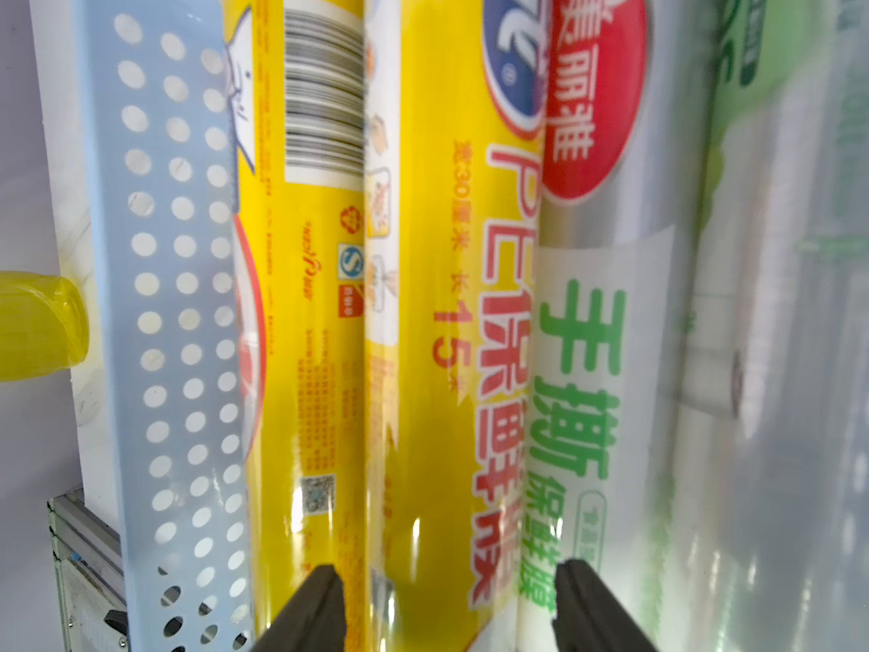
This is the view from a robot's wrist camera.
Image-frame vertical shift to point the jaws at the yellow roll at (437, 364): up
tool tip to the yellow roll at (437, 364) along axis: 2 centimetres
